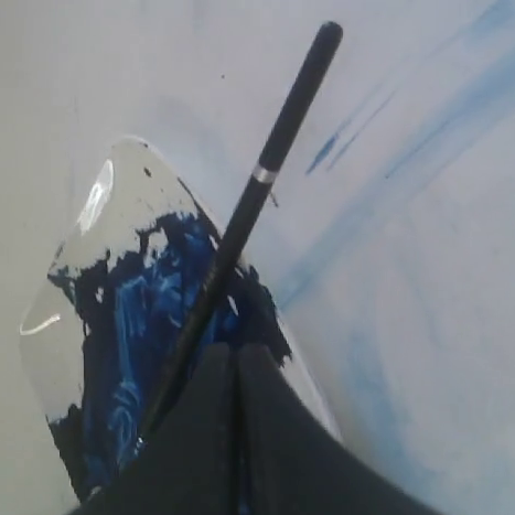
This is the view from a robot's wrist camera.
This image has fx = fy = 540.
- Determine the axial distance between the fingertips and the brush handle at column 329, row 38. Tell me briefly.
- 13.5 cm.
- What's the lateral misalignment of the brush handle at column 329, row 38 relative to the jaws? Tell me briefly.
- Approximately 4.2 cm to the right.
- In the wrist image, what vertical offset does the brush handle at column 329, row 38 have from the end effector's pointing axis? Tell me briefly.
- 7.4 cm up relative to the gripper axis.
